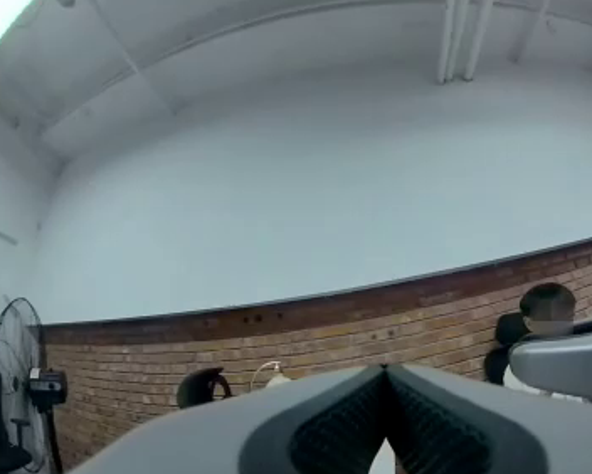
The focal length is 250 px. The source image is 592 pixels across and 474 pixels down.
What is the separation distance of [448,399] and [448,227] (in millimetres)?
1210

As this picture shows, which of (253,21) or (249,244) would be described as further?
(253,21)

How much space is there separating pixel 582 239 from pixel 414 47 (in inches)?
72.01

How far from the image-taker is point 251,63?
6.038 ft

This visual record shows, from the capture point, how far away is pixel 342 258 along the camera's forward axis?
3.865ft

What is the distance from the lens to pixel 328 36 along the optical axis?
1609 mm

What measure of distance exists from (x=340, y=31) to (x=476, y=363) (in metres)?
2.289

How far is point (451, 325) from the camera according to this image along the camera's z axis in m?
1.006

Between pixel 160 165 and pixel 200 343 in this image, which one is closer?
pixel 200 343

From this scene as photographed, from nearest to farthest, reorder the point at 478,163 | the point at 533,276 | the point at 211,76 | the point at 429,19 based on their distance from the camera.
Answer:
1. the point at 533,276
2. the point at 478,163
3. the point at 429,19
4. the point at 211,76

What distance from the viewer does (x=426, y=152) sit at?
126.8 cm

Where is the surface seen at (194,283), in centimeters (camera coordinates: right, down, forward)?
(-54.7, 23.9, 139.3)

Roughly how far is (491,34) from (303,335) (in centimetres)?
256.0

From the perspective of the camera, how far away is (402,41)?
5.069 feet

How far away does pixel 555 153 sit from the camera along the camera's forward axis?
0.993 meters

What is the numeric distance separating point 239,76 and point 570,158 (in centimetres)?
250.5

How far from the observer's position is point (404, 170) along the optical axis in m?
1.261

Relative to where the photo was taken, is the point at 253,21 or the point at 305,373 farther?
the point at 253,21

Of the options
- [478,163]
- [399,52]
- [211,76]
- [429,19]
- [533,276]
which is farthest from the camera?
[211,76]

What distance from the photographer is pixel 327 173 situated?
1.395 metres

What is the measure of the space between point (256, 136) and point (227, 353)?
131.0 cm

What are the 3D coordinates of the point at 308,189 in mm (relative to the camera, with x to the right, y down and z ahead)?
(62, -260, 1391)

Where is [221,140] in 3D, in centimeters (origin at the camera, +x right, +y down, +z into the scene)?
(-53.7, -65.7, 178.1)
